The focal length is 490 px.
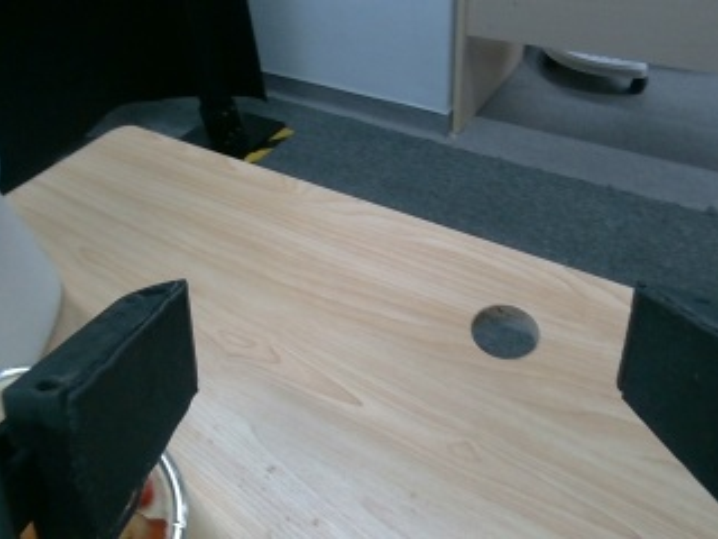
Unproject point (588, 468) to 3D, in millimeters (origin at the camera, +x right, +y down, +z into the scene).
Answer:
(138, 119, 290)

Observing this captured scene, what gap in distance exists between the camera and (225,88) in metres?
1.596

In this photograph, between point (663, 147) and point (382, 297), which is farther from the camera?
point (663, 147)

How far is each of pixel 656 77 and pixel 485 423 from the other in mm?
1883

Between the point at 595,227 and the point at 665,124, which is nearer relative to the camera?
the point at 595,227

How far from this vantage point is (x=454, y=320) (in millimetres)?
374

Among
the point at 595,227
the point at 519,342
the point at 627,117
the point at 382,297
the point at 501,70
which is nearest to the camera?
the point at 519,342

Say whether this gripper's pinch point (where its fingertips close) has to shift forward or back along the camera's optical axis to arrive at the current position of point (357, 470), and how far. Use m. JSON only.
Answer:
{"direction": "forward", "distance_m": 0.191}

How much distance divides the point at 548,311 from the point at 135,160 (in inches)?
19.02

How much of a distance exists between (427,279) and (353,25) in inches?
54.61

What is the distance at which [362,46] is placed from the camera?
1.579 metres

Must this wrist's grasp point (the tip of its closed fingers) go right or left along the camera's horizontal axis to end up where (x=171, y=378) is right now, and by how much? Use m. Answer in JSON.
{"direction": "left", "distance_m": 0.042}

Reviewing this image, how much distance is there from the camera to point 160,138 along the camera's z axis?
1.979 feet

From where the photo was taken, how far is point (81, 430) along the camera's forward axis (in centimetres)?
6.1

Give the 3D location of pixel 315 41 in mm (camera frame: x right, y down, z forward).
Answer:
(-149, -780, 1667)

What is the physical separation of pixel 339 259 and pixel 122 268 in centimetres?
20.2

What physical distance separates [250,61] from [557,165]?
39.60 inches

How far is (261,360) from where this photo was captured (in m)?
0.365

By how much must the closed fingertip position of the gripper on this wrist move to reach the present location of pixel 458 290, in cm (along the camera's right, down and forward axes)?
(7.1, 1.1, 28.0)

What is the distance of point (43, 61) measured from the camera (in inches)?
56.32

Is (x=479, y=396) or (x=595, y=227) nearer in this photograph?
(x=479, y=396)

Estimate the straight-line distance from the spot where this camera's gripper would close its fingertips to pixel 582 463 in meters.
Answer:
0.245

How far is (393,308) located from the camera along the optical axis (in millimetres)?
387

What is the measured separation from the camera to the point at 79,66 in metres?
1.522

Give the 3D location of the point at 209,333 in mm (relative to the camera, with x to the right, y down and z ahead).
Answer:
(-118, 51, 387)

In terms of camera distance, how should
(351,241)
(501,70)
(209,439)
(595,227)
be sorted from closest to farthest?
(209,439) < (351,241) < (595,227) < (501,70)

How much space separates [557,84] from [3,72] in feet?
5.785
